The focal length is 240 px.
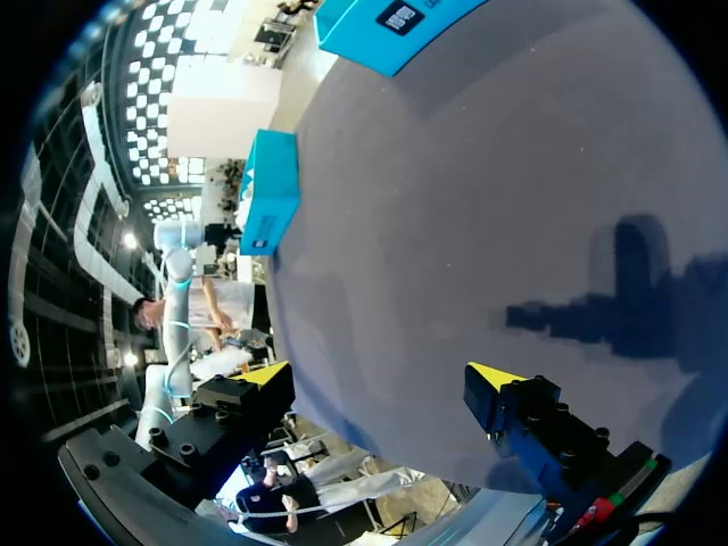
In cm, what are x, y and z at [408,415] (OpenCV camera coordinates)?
(4.5, 21.1, 32.6)

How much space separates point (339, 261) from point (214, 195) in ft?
24.373

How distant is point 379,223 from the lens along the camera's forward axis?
1.162 feet

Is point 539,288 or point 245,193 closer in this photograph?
point 539,288

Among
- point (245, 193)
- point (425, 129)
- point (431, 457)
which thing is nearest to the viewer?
point (425, 129)

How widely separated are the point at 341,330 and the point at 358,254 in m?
0.163

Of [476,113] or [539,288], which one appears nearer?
[539,288]

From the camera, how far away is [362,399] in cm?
42.8

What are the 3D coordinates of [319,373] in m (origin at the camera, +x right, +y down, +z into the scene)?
(-0.162, 0.250, 0.586)

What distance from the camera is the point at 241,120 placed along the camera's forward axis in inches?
157.55

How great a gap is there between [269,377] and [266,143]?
2.480 feet

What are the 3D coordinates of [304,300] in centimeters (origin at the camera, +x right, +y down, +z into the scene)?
(-20.4, 5.7, 62.1)

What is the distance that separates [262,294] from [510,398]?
174.4 cm

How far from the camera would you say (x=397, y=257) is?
32.8 cm

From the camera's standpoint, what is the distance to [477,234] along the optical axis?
23.2cm

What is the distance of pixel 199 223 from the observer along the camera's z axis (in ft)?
2.110

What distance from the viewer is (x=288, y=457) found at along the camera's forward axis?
2.627 m

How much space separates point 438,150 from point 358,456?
86.35 inches

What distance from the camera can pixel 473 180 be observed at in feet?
0.746

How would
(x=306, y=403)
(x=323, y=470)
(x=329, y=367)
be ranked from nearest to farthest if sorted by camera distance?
(x=329, y=367) < (x=306, y=403) < (x=323, y=470)

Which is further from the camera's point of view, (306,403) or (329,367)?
(306,403)

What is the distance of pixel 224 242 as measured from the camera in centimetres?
71.6

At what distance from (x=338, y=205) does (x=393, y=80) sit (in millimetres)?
264
